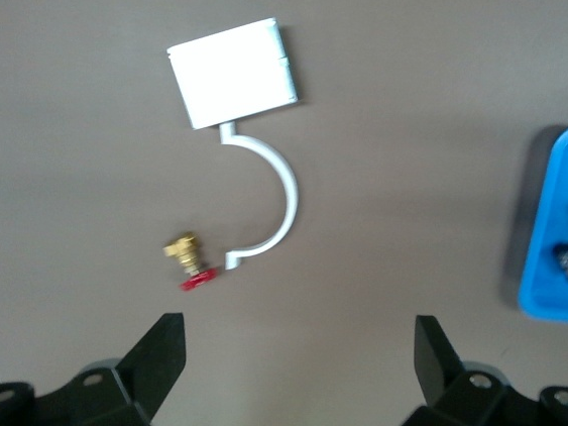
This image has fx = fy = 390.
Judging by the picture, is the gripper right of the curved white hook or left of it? right
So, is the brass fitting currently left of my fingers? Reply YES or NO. YES
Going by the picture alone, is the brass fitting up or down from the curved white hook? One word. down
